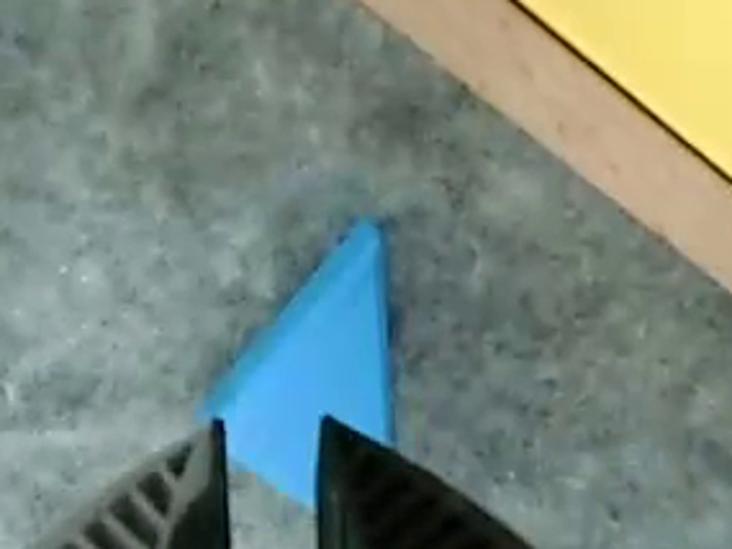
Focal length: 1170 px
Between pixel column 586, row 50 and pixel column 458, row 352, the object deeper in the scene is pixel column 458, row 352.
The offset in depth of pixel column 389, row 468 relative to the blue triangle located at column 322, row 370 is -2.6 cm.
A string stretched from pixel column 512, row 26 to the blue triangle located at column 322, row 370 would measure 4.8 cm.
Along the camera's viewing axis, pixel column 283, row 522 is 16.4 cm out.
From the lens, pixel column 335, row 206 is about 14.4 cm away.
